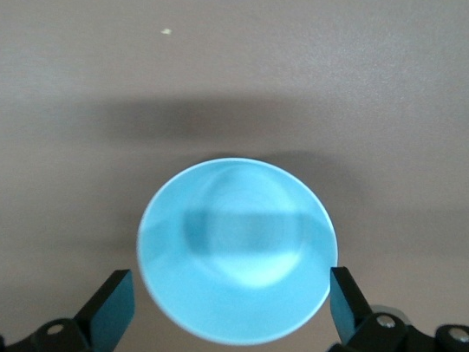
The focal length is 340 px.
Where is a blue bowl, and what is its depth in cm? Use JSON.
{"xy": [237, 243], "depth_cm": 23.6}
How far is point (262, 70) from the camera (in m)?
0.21
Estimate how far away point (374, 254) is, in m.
0.23
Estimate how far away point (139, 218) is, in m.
0.24
